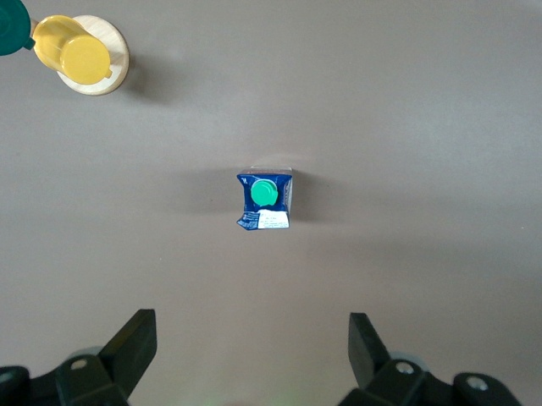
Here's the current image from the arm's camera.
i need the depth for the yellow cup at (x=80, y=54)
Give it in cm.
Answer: I'd say 43.4 centimeters.
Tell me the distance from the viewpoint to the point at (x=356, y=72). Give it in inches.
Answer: The camera is 22.3 inches from the point at (x=356, y=72).
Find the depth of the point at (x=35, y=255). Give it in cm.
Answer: 64.0 centimeters from the camera.
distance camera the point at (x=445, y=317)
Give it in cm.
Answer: About 63.5 centimeters from the camera.
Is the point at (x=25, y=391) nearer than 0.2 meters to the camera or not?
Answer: Yes.
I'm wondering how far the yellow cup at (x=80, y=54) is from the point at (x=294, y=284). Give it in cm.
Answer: Somewhere around 50.3 centimeters.
